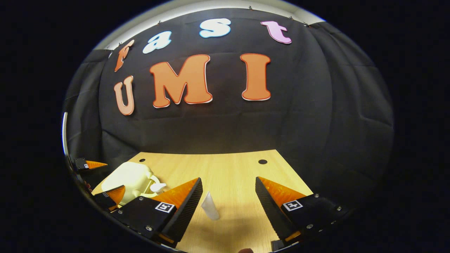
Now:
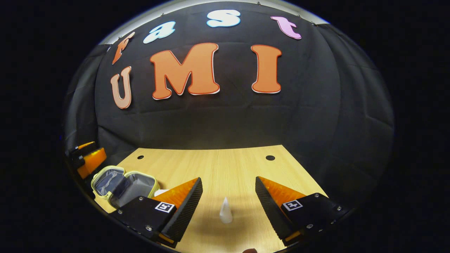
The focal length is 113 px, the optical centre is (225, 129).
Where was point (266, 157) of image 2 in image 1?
[259, 161]
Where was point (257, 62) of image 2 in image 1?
[246, 70]
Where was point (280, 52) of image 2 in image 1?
[268, 59]
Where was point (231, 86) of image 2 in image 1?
[223, 95]
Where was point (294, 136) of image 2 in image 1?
[287, 141]
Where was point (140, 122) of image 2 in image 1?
[142, 128]
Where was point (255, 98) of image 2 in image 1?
[246, 105]
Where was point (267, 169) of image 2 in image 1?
[259, 172]
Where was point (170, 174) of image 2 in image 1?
[168, 177]
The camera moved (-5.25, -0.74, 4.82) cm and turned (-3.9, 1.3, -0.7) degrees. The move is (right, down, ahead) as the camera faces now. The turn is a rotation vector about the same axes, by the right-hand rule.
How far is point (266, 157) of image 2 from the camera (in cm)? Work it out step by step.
Match in image 1: (259, 161)
Lens distortion: too large to triangulate
Depth ~ 61.7 cm
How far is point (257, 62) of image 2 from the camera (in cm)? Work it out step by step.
Match in image 1: (246, 70)
Lens distortion: too large to triangulate
Depth ~ 46.3 cm
